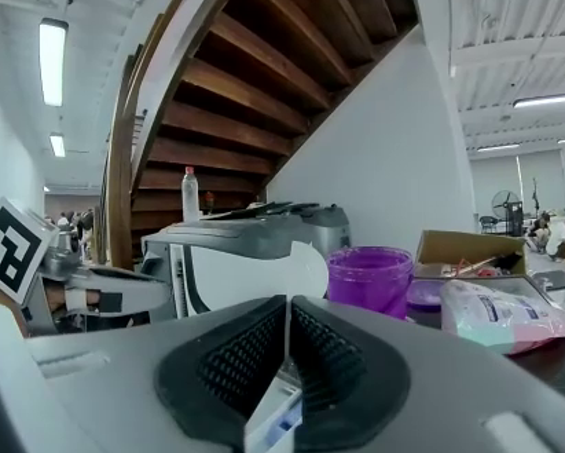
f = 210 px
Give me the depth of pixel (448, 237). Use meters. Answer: 0.865 meters
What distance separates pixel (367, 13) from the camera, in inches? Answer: 34.3 inches
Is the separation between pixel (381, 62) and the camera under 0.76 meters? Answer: no
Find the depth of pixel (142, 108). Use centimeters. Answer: 134.3 centimeters
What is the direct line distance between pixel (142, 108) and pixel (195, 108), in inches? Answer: 27.7 inches
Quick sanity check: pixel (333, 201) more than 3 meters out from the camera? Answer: no
